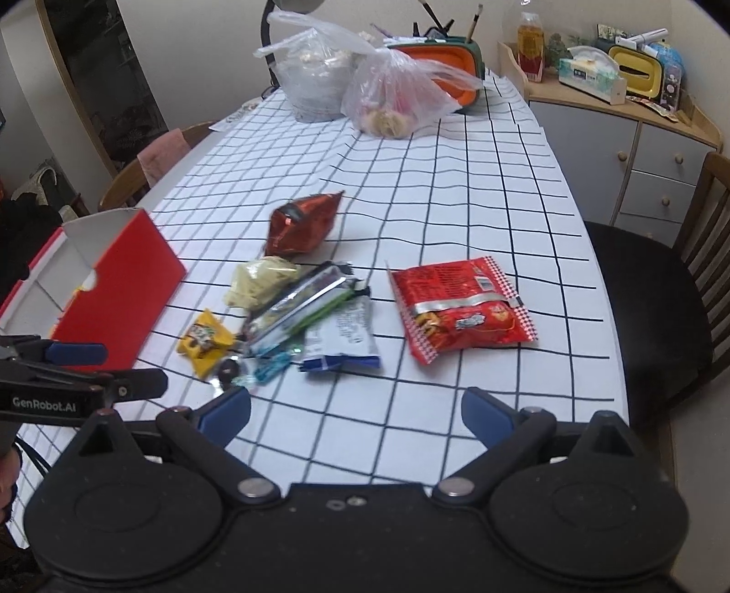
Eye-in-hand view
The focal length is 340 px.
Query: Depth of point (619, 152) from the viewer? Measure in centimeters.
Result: 55.0 centimeters.
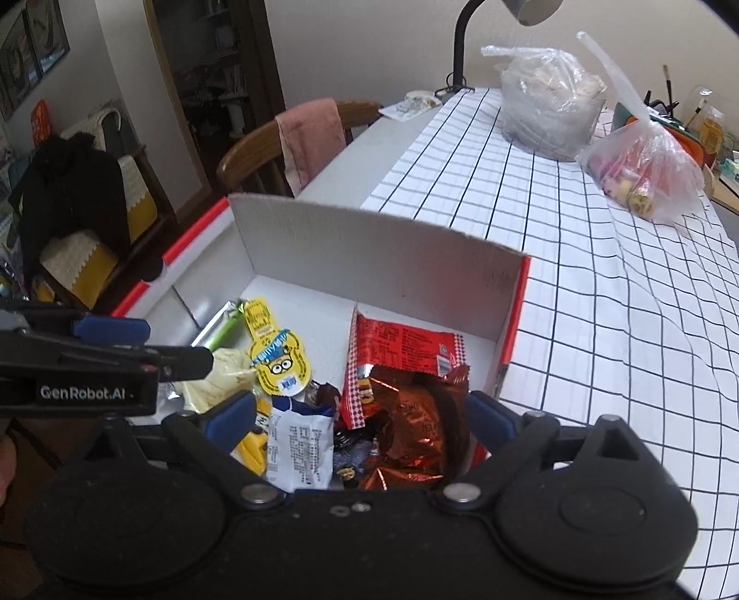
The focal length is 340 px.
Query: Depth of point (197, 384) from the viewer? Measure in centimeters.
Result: 22.5 centimeters.
